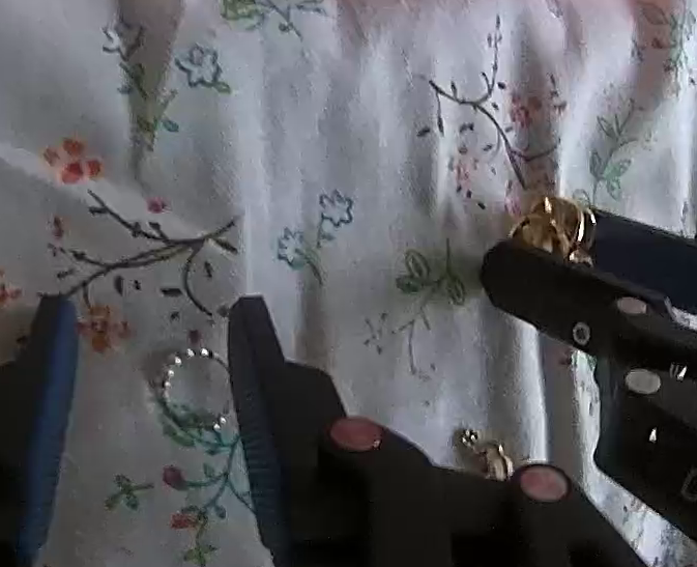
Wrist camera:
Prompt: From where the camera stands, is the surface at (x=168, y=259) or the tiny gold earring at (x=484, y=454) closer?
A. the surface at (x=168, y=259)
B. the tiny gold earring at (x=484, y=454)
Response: A

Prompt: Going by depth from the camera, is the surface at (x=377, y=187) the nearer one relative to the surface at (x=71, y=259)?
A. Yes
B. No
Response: B

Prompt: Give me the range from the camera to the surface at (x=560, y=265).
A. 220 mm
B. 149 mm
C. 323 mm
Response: B

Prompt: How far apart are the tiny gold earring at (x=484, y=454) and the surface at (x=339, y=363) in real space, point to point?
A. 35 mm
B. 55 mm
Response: B

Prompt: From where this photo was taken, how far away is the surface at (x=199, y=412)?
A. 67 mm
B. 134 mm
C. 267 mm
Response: B

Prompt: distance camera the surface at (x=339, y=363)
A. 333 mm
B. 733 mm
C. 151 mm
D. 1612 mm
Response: C

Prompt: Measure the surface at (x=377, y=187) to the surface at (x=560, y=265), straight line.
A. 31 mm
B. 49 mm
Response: B

